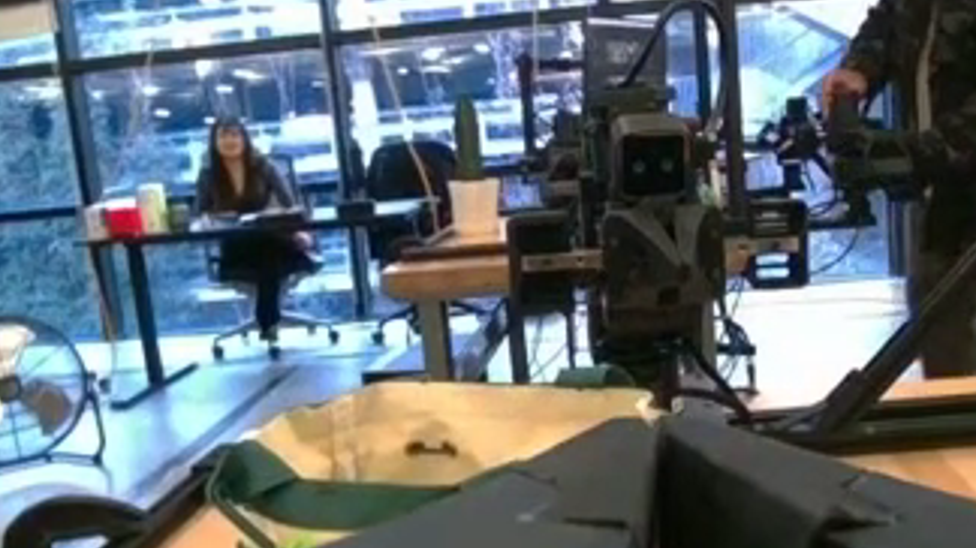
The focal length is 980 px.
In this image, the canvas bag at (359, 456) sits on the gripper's left.
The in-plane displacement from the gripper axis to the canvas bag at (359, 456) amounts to 11 cm left and 19 cm down.
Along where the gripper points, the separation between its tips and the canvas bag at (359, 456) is 34 cm.
